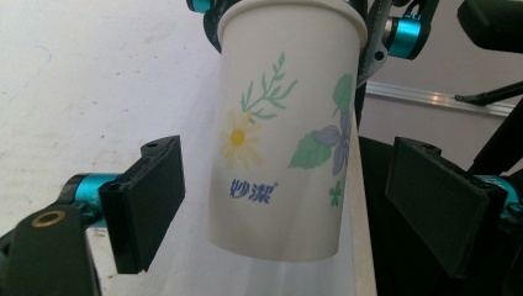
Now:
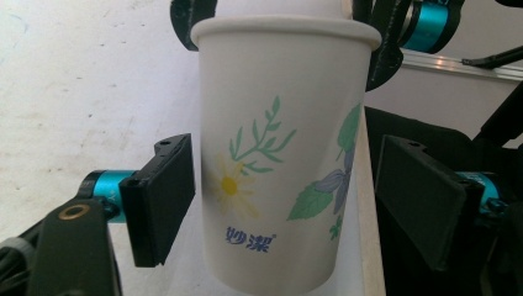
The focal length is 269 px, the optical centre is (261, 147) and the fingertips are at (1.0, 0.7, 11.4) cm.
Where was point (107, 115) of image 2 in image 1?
[119, 136]
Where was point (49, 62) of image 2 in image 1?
[69, 87]
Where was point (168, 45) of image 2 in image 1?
[178, 75]
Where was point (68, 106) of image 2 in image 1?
[83, 128]
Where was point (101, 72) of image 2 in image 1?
[115, 97]
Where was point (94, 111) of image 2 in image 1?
[106, 133]
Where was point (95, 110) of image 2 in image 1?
[108, 132]
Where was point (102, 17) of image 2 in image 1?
[120, 50]
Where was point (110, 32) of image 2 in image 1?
[125, 63]
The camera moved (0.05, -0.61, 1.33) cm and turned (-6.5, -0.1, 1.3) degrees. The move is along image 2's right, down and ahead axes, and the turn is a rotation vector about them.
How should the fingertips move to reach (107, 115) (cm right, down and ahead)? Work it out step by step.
In image 1: (119, 136)
Lens distortion: small, but the parallax is too slight for a reliable depth
Depth by eye ≈ 20.4 cm
Right of the camera = (x - centre x) · depth / focal length = (107 - 261) · 20.4 / 269 = -11.7 cm
Down from the camera = (y - centre y) · depth / focal length = (115 - 147) · 20.4 / 269 = -2.4 cm
Offset = (right, down, depth) - fingertips = (-11.7, -2.4, 20.4) - (1.0, 0.7, 11.4) = (-12.7, -3.1, 9.0) cm
Would the fingertips close on that exact spot? no
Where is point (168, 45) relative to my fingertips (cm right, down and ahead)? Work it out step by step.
In image 1: (178, 75)
Lens distortion: small
With the camera's turn undone = (178, 75) rotated by (6.5, 0.1, -1.3) degrees = (173, 43)
Parallax in x = 173 - 168 = 5 px, too small to triangulate
Depth by eye ≈ 24.5 cm
Right of the camera ≈ -8.6 cm
Down from the camera ≈ -9.4 cm
Offset = (right, down, depth) - fingertips = (-8.6, -9.4, 24.5) - (1.0, 0.7, 11.4) = (-9.6, -10.1, 13.1) cm
Would the fingertips close on that exact spot? no
